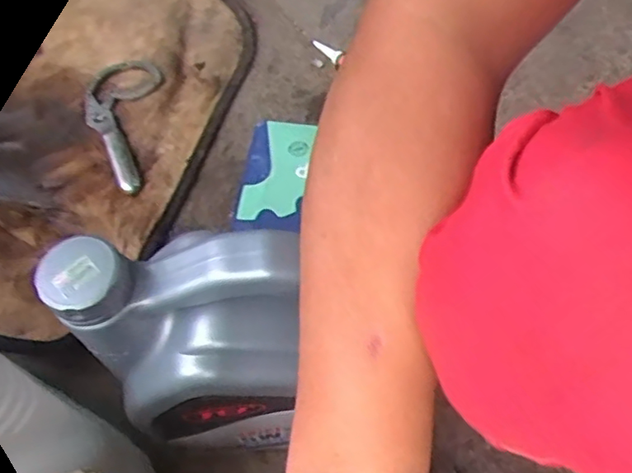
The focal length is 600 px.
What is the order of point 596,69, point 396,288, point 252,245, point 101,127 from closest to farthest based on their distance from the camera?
point 396,288
point 252,245
point 596,69
point 101,127

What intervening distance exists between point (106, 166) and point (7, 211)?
0.125 m

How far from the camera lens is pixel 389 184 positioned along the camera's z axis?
259 millimetres

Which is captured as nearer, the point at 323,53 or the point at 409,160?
the point at 409,160

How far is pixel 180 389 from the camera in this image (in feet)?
1.155

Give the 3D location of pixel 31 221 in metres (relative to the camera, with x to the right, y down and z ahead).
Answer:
(-0.333, -0.018, 0.702)

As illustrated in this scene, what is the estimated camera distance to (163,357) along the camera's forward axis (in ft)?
1.168

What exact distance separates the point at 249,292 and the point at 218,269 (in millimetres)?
24

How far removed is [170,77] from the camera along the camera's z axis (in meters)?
0.795

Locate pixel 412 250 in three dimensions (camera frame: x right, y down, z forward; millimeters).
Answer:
(42, 6, 260)

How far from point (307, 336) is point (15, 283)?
0.443 m

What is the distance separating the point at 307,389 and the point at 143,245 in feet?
1.500

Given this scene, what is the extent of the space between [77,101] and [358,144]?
65.1cm

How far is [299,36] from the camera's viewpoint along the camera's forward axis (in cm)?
82.4

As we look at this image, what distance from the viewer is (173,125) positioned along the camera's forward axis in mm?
752

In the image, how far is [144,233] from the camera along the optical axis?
0.688m

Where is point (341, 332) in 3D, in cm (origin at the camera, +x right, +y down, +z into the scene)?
(1.1, 4.2, 26.3)

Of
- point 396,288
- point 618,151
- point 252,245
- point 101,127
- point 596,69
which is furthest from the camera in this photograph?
point 101,127

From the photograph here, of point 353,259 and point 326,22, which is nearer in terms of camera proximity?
point 353,259

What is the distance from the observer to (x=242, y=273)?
31.5 cm

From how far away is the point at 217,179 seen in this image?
732 mm

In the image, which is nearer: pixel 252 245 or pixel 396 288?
pixel 396 288

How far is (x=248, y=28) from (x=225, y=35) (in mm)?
38
